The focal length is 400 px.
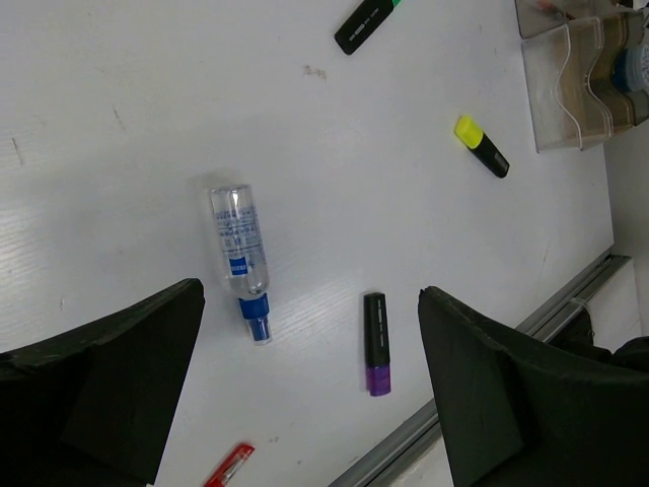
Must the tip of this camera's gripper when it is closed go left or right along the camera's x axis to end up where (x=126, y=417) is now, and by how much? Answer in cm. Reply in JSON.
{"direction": "left", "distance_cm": 4.2}

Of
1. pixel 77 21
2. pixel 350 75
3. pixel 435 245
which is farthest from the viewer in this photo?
pixel 435 245

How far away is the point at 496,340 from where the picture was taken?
0.294 feet

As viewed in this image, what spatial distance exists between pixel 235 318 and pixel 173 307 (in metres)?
0.216

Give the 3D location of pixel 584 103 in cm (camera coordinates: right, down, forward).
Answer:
(36.1, -19.9, 54.7)

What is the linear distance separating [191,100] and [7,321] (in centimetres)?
19.5

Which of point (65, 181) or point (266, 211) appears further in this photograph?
point (266, 211)

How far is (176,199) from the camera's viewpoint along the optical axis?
11.92 inches

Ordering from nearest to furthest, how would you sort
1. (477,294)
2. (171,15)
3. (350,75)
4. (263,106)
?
(171,15), (263,106), (350,75), (477,294)

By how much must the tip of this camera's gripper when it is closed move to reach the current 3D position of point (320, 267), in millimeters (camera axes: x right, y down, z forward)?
(3, 2, 228)

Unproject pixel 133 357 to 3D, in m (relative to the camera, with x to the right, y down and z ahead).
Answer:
(-0.047, 0.027, 0.098)

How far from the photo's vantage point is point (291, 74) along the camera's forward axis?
0.350m

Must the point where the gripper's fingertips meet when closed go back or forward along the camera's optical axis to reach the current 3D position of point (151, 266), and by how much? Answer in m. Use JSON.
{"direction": "forward", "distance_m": 0.146}

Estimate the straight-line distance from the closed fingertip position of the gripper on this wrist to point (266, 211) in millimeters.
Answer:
205

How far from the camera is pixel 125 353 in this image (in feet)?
0.309

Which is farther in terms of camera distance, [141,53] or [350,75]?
[350,75]

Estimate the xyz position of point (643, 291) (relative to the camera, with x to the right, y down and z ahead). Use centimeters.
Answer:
(62.0, 8.7, 76.5)

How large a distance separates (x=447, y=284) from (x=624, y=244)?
1.684ft

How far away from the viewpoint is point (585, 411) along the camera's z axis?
0.054 metres

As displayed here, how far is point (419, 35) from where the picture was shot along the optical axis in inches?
17.00

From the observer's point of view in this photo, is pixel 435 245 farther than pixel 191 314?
Yes

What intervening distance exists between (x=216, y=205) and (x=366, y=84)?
0.202 meters

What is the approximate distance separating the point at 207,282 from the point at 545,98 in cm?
51.8

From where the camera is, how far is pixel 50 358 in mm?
75

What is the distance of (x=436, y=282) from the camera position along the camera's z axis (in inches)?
18.41

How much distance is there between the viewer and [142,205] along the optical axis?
0.950ft

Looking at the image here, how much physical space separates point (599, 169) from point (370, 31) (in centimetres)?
53.2
